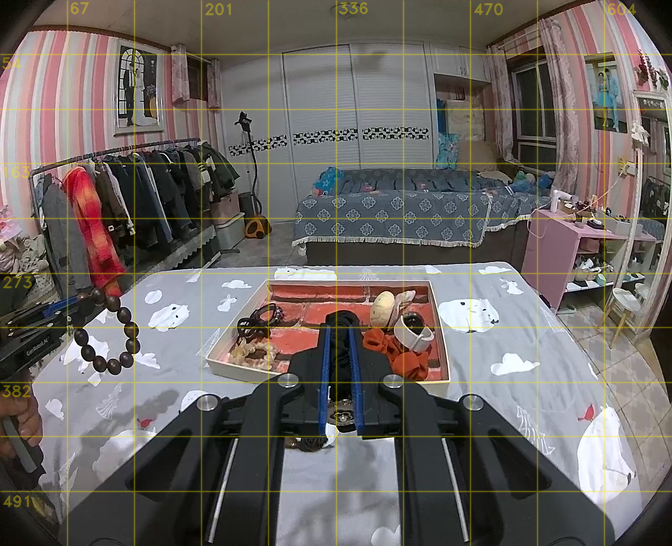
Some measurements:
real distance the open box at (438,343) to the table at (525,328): 0.17 m
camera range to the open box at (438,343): 0.35 m
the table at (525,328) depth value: 0.34 m
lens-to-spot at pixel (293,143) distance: 3.24 m
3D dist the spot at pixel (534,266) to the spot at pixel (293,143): 3.16 m
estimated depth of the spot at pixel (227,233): 2.83 m
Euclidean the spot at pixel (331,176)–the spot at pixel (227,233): 1.37 m
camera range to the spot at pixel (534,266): 1.47 m
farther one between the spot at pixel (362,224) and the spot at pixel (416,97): The spot at pixel (416,97)
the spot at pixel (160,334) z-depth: 0.42 m
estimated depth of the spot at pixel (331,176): 2.84 m
